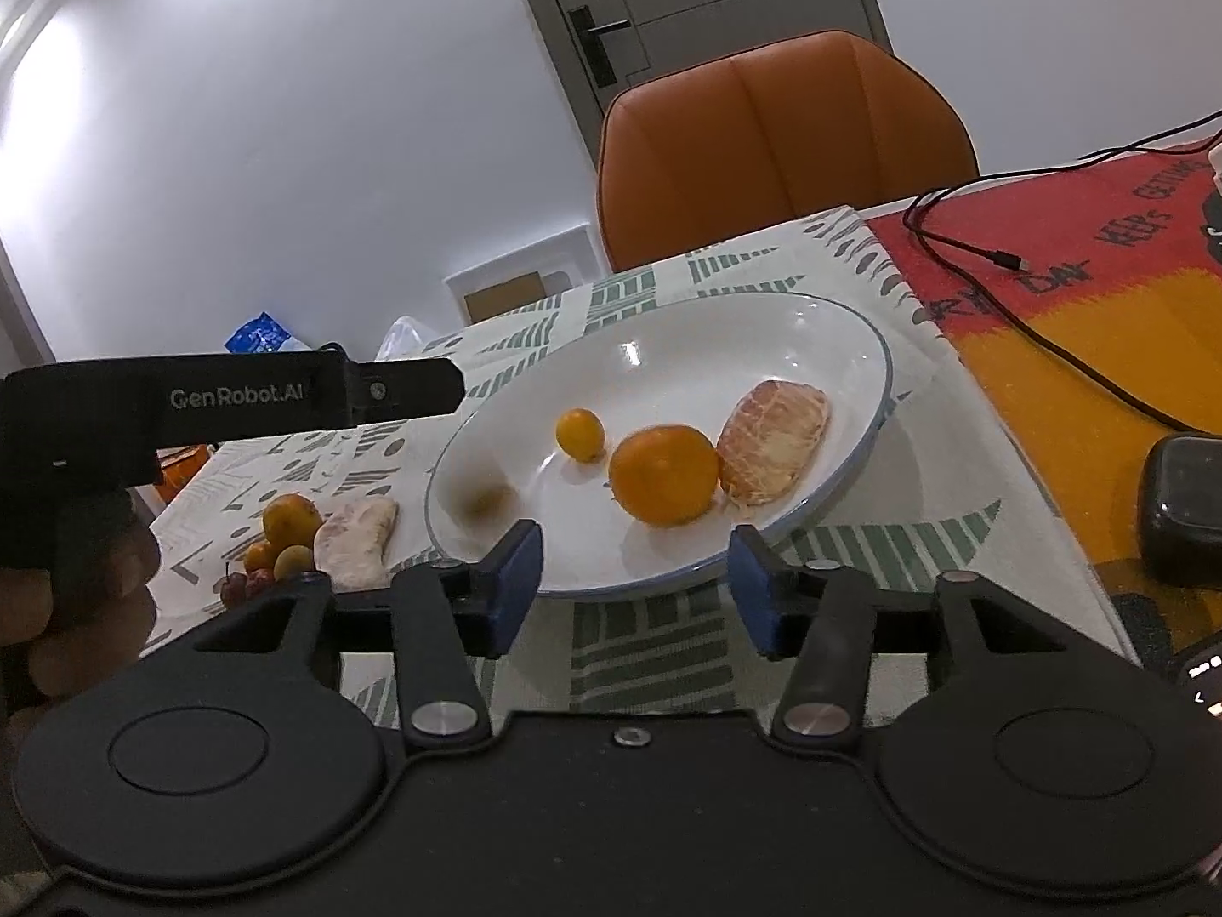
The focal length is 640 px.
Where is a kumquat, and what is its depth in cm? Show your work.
Position in the image: (579, 434)
Edges: (580, 407), (580, 464)
Apparent size = 464 - 407 = 57 px
Real size ≈ 2.7 cm
Depth = focal length × real size / apparent size = 640 × 2.7 / 57 = 30.3 cm
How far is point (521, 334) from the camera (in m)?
0.521
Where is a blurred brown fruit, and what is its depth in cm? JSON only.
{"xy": [480, 498], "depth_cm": 28.3}
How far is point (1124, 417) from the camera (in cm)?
20.4
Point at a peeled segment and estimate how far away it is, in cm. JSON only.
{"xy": [775, 441], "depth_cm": 24.8}
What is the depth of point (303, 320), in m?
1.940
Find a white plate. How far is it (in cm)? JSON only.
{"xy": [860, 341], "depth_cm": 26.0}
